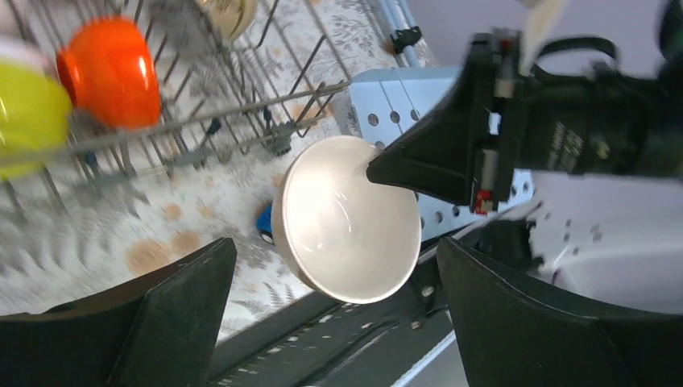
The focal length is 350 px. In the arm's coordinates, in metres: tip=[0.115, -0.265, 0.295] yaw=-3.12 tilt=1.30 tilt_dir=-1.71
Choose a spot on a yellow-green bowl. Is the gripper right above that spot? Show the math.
Yellow-green bowl: at (36, 108)
Spot straight below the gripper: (209, 298)
Error right in the picture ≈ -0.166 m
Error up in the picture ≈ 0.128 m
Picture right, in the arm's axes = (cos(yaw), sin(yaw)) = (cos(-3.12), sin(-3.12)) = (-1.000, -0.022)
Picture up, in the arm's axes = (-sin(yaw), cos(yaw)) = (0.022, -1.000)
Move = error right × picture right + error up × picture up = -0.166 × (-1.000, -0.022) + 0.128 × (0.022, -1.000) = (0.169, -0.124) m
New position = tip + move = (0.115, -0.265) + (0.169, -0.124) = (0.284, -0.389) m
Distance to move = √(0.169² + (-0.124)²) = 0.210 m
Lined up (within 0.02 m)? 0.210 ≥ 0.02, so no
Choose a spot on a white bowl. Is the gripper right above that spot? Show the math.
White bowl: at (347, 227)
Spot straight below the gripper: (209, 298)
Error right in the picture ≈ 0.070 m
Error up in the picture ≈ 0.045 m
Picture right, in the arm's axes = (cos(yaw), sin(yaw)) = (cos(-3.12), sin(-3.12)) = (-1.000, -0.022)
Picture up, in the arm's axes = (-sin(yaw), cos(yaw)) = (0.022, -1.000)
Move = error right × picture right + error up × picture up = 0.070 × (-1.000, -0.022) + 0.045 × (0.022, -1.000) = (-0.069, -0.047) m
New position = tip + move = (0.115, -0.265) + (-0.069, -0.047) = (0.046, -0.312) m
Distance to move = √((-0.069)² + (-0.047)²) = 0.083 m
Lined up (within 0.02 m)? 0.083 ≥ 0.02, so no
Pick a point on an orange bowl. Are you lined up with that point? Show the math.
Orange bowl: at (105, 62)
Spot straight below the gripper: (209, 298)
Error right in the picture ≈ -0.133 m
Error up in the picture ≈ 0.184 m
Picture right, in the arm's axes = (cos(yaw), sin(yaw)) = (cos(-3.12), sin(-3.12)) = (-1.000, -0.022)
Picture up, in the arm's axes = (-sin(yaw), cos(yaw)) = (0.022, -1.000)
Move = error right × picture right + error up × picture up = -0.133 × (-1.000, -0.022) + 0.184 × (0.022, -1.000) = (0.137, -0.181) m
New position = tip + move = (0.115, -0.265) + (0.137, -0.181) = (0.252, -0.446) m
Distance to move = √(0.137² + (-0.181)²) = 0.227 m
Lined up (within 0.02 m)? 0.227 ≥ 0.02, so no
